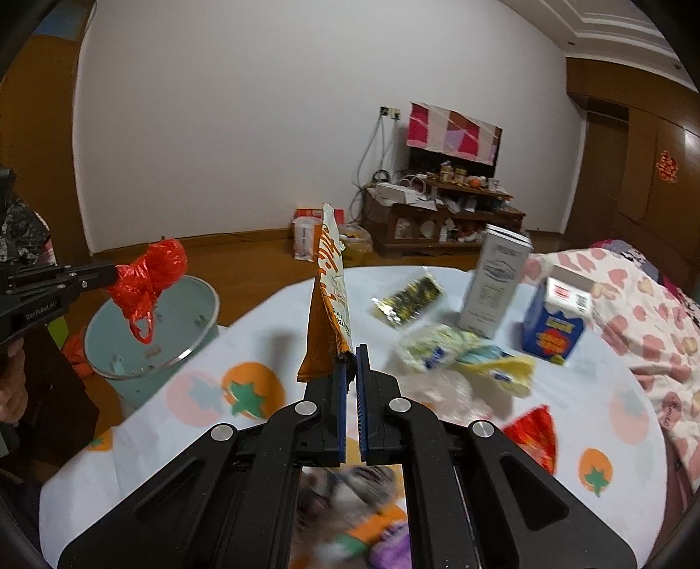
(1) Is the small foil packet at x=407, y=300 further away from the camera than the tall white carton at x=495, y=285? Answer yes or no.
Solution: Yes.
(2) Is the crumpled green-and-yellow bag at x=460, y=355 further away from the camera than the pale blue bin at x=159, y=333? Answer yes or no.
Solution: No.
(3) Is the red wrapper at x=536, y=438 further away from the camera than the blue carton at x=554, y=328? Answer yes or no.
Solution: No.
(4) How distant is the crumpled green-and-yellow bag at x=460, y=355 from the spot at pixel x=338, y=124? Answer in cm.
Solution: Around 194.1 centimetres.
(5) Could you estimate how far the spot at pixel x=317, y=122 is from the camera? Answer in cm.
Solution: Around 166.3 centimetres.
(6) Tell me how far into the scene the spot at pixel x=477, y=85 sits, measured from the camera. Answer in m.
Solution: Around 1.717 metres.
